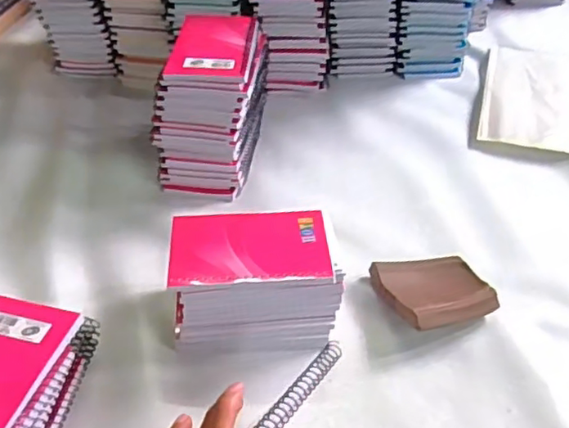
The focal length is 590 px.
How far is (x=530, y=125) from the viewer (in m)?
0.741

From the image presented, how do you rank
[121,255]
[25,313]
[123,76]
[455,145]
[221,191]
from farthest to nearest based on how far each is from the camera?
1. [123,76]
2. [455,145]
3. [221,191]
4. [121,255]
5. [25,313]

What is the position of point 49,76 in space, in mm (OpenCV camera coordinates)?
(-341, -199, 844)

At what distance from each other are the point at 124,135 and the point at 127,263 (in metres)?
0.228

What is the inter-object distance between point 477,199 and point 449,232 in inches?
2.52

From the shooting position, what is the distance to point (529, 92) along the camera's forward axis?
2.653 ft

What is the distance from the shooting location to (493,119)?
0.756m

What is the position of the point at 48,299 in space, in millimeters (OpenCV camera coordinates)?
(-220, 80, 541)

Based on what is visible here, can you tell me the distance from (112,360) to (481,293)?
1.073 feet

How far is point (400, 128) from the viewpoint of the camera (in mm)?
772

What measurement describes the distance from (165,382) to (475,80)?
2.010 ft

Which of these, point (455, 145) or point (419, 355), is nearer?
point (419, 355)

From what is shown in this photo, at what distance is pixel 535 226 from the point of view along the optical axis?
0.623 meters

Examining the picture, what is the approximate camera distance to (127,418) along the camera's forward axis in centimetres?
45.9

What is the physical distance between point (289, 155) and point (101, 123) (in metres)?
0.253

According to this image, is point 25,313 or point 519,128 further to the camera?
point 519,128

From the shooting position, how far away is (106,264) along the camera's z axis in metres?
0.577

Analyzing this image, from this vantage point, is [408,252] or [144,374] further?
[408,252]

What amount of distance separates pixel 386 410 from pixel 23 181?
0.477 m

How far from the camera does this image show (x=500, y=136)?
0.728m

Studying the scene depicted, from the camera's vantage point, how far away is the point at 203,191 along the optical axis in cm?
66.0

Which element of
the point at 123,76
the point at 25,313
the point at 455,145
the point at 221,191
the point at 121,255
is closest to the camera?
the point at 25,313

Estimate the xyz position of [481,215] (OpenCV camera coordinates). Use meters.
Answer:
(0.210, 0.002, 0.636)
